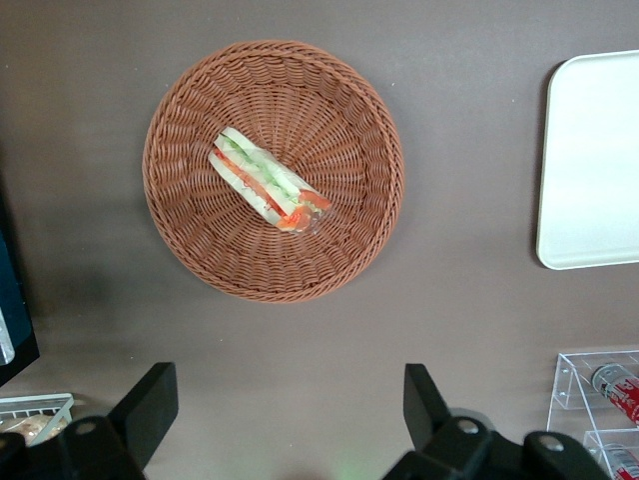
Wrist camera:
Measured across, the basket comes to 11.5 inches.
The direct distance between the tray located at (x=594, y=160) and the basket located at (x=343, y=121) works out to 12.7 inches.
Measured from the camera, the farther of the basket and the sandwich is the basket.
